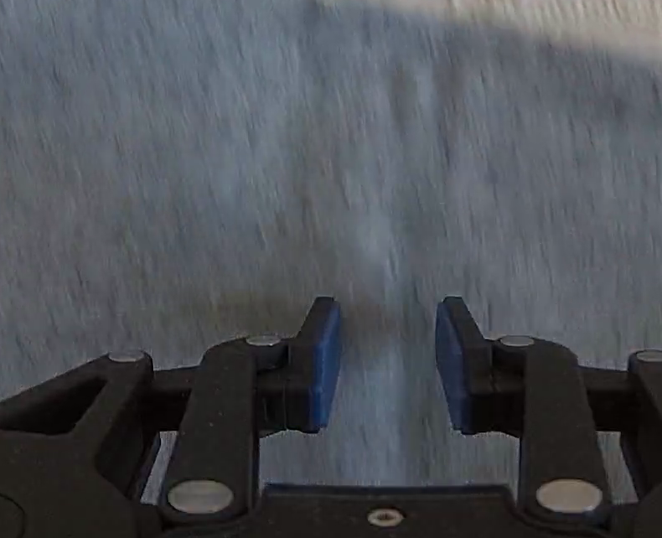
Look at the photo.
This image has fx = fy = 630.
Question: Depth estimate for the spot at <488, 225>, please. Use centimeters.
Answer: 20.2cm

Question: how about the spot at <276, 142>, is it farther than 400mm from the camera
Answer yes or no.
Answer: no

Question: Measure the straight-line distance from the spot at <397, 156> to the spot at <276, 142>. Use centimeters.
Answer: 4.0cm

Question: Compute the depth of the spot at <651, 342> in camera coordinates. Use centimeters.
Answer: 20.4cm

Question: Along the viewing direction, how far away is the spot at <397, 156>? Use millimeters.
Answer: 201mm

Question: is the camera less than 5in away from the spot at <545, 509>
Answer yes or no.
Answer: yes

